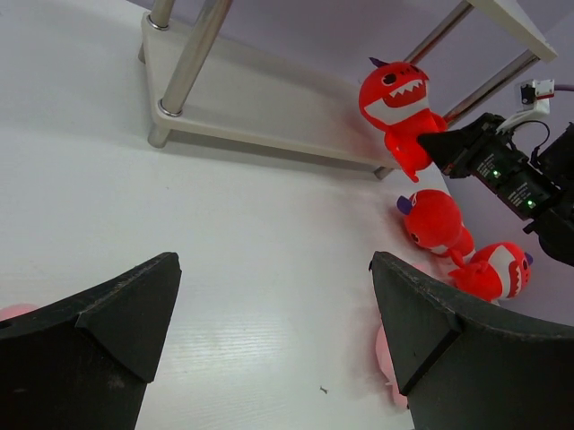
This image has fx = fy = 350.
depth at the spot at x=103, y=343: 89mm.
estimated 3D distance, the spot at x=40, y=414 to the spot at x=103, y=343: 21mm.
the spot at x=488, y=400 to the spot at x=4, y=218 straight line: 411mm.
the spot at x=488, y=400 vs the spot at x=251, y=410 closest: The spot at x=488, y=400.
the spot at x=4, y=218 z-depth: 332mm.
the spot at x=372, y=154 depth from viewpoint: 640mm.
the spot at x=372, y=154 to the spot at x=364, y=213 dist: 109mm.
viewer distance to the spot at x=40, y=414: 70mm.
